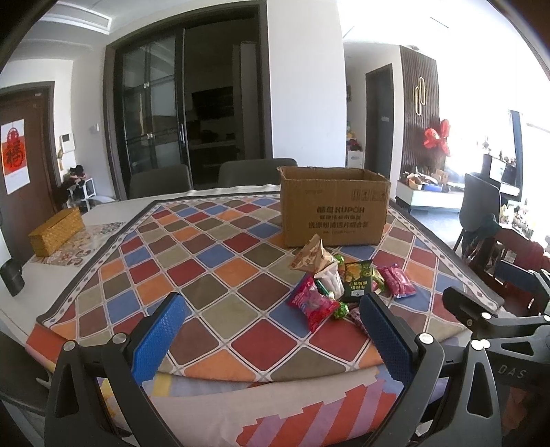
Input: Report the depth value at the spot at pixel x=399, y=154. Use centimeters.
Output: 229.8 cm
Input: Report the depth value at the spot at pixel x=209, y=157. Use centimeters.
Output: 329.9 cm
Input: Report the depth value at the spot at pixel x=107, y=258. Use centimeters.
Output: 44.1 cm
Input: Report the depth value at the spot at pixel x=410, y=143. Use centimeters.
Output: 215.2 cm
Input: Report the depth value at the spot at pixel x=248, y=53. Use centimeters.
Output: 128.0 cm
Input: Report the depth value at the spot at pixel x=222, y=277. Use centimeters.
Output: 38.3 cm
